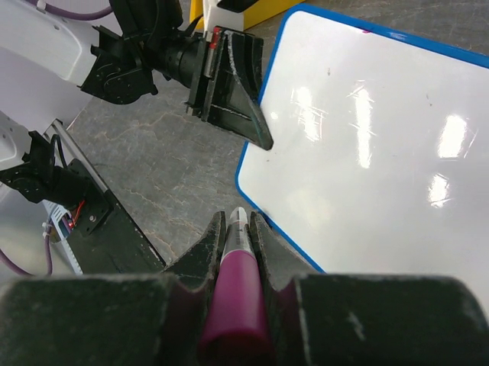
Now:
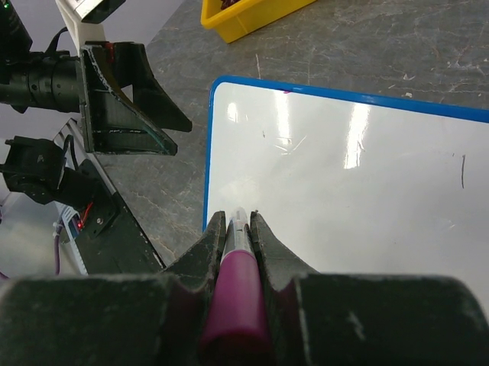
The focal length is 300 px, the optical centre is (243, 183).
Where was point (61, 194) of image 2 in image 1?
[53, 191]
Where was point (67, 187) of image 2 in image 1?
[59, 185]
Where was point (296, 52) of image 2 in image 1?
hidden
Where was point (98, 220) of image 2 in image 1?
[91, 218]
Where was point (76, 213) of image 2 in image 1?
[66, 212]
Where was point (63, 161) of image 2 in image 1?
[53, 160]
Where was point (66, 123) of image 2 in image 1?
[51, 124]
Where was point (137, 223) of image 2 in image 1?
[132, 218]
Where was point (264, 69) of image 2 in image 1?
hidden
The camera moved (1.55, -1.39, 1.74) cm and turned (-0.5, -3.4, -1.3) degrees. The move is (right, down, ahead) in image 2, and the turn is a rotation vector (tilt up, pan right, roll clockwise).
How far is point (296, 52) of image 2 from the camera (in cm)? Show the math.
Same point in image 1: hidden, so can't triangulate
Estimated depth ≈ 44.6 cm
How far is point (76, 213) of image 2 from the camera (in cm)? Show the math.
Same point in image 1: (66, 212)
Lens distortion: small
Corrected for the turn = (66, 212) rotated by (0.5, 3.4, 1.3) degrees = (89, 205)
Disparity in x = 89 − 76 = 13 px
Pixels from centre = 89 − 243 = -154 px
Depth = (focal length × move right − pixels from centre × move ahead) ÷ disparity = (300 × 1.55 − (-154) × 1.74) ÷ 13 = (465 − (-267.96)) ÷ 13 = 732.96 ÷ 13 = 56.4 cm
